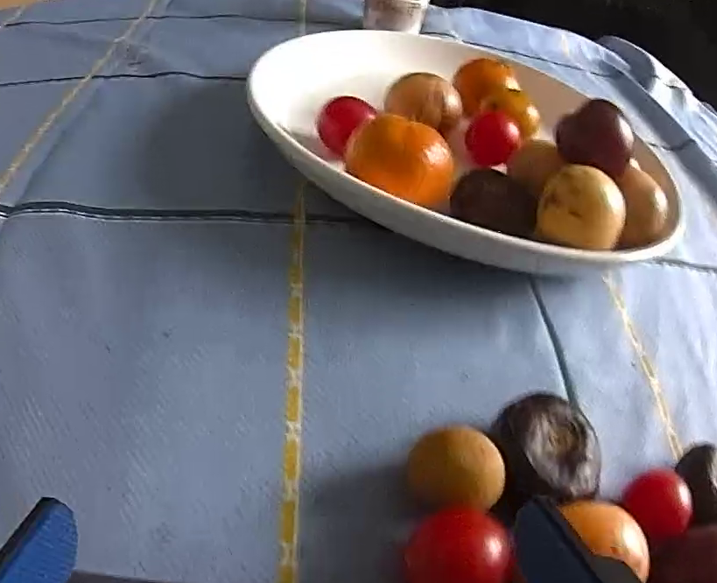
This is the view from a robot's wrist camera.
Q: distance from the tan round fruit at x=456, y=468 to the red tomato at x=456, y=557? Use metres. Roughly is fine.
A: 0.03 metres
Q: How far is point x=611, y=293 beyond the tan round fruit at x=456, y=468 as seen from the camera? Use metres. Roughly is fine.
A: 0.11 metres
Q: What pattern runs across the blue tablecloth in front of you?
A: Crossing dark and yellow lines
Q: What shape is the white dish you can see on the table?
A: The white dish is a shallow oval with a smooth, curved rim.
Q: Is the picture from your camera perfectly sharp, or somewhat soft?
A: Somewhat soft
